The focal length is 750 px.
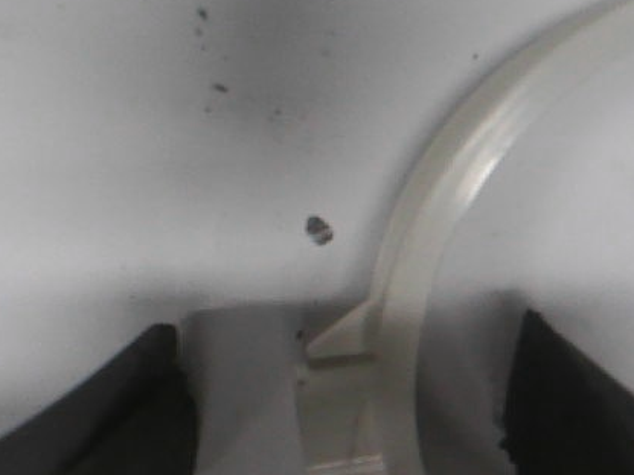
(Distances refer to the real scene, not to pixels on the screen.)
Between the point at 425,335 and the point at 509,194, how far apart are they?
0.093 feet

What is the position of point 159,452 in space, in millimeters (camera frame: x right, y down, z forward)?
(-22, 30, 107)

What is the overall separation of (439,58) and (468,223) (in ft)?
0.092

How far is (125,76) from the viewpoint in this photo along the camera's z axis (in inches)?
4.73

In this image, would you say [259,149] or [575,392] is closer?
[575,392]

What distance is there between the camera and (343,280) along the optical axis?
0.127m

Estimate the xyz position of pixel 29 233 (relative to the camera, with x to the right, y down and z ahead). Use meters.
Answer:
(-0.046, -0.001, 0.124)

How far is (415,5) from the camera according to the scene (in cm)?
11.9

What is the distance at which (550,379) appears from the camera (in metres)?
0.105

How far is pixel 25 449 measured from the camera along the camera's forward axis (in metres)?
0.083

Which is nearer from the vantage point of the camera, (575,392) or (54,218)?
(575,392)

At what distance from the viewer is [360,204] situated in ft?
0.409

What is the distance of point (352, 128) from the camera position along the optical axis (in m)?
0.123

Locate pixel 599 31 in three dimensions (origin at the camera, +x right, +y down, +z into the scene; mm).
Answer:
(43, -31, 111)

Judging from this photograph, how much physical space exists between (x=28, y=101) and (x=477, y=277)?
0.079 metres

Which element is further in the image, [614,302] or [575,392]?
[614,302]

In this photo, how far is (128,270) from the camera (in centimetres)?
12.6

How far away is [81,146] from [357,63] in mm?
46

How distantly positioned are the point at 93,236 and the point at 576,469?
0.266 feet

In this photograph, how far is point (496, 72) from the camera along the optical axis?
12.1 cm

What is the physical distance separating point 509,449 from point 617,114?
5.9 centimetres
